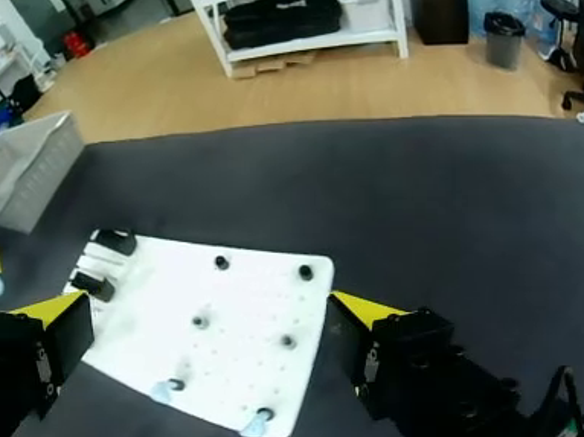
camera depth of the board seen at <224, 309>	27.4 cm
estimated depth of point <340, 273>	27.7 cm
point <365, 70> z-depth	165.6 cm
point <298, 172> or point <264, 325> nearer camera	point <264, 325>
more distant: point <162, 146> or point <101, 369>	point <162, 146>
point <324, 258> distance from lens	28.4 cm
